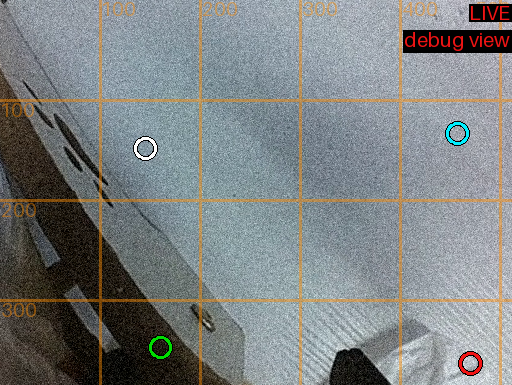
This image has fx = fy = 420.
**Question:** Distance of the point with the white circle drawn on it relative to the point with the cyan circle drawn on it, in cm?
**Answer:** Approx. 21.0 centimeters.

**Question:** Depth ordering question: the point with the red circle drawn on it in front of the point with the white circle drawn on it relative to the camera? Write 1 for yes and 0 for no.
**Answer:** 1

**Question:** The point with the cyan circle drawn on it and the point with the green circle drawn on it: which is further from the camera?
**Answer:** The point with the cyan circle drawn on it.

